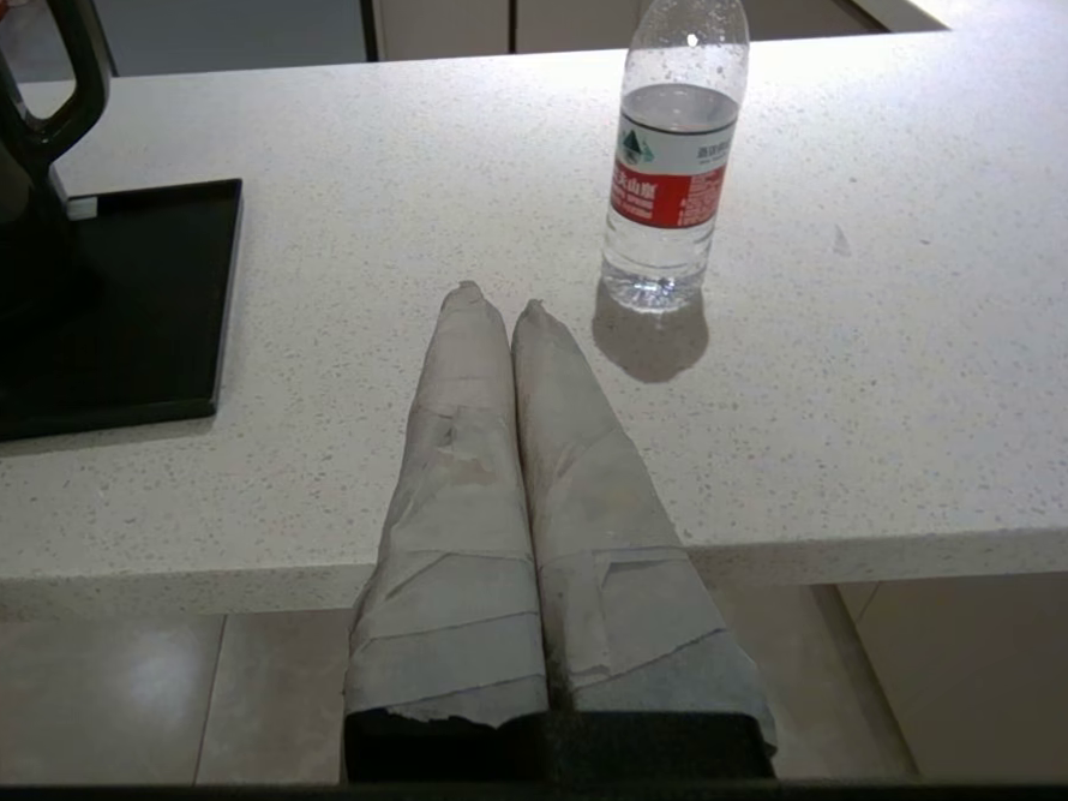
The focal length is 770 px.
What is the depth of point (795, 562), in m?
0.355
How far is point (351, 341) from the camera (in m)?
0.458
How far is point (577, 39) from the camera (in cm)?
180.1
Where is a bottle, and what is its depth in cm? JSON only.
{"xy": [685, 64], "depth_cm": 37.4}
